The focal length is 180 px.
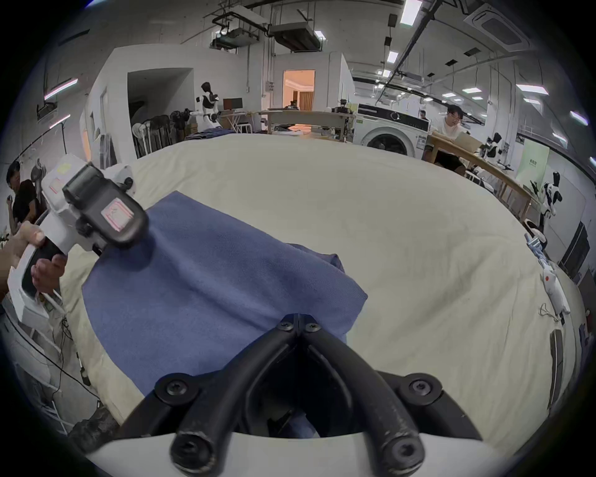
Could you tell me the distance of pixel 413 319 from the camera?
0.401 feet

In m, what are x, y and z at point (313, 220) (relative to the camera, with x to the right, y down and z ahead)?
(0.020, -0.023, 0.224)

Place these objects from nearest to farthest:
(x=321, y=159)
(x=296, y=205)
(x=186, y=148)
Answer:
(x=296, y=205)
(x=321, y=159)
(x=186, y=148)

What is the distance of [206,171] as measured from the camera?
1.215 feet

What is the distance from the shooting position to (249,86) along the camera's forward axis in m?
4.255

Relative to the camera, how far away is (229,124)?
12.211 ft

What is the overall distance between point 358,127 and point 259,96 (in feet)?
17.504

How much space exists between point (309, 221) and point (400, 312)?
0.146m

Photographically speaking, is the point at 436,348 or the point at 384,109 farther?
the point at 384,109

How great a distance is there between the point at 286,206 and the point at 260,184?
0.094m

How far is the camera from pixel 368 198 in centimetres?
28.5

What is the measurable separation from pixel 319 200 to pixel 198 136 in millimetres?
1024

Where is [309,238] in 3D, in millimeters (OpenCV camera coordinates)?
(12, 0, 196)

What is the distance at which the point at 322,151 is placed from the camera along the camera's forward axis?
1.853ft

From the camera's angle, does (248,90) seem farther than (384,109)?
Yes

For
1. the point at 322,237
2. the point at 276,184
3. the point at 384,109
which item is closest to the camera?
the point at 322,237

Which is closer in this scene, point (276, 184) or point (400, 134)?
point (276, 184)

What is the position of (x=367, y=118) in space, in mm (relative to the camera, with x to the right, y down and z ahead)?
(525, -909, 1069)

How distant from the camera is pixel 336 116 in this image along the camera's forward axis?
120.7cm

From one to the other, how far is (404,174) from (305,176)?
1.042ft

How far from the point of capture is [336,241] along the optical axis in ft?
0.637

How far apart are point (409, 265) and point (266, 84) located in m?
6.770

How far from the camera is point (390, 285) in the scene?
0.149 meters
